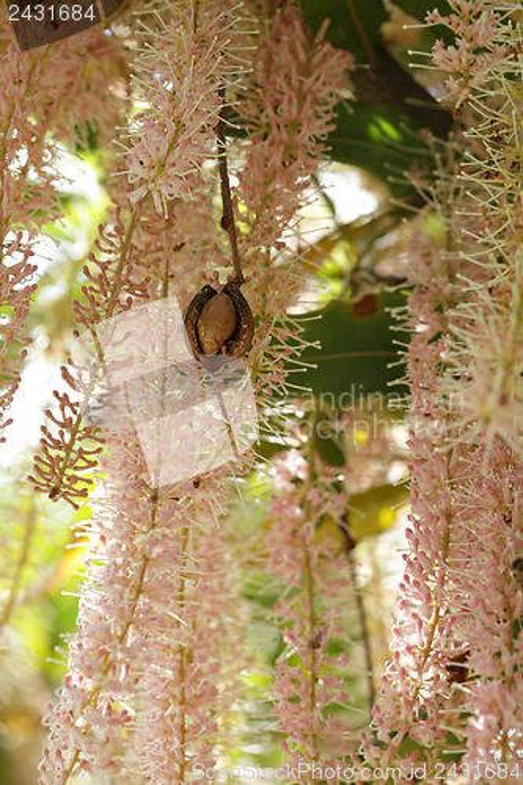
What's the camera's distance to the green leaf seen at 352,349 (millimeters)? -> about 678 mm
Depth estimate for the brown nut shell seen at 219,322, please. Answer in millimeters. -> about 480 mm
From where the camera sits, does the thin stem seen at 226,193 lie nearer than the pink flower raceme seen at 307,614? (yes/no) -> yes
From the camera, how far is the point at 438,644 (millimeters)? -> about 485 mm
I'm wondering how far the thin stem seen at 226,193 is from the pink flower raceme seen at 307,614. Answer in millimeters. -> about 191 mm
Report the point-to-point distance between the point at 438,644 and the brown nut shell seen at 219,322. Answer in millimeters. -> about 137 mm
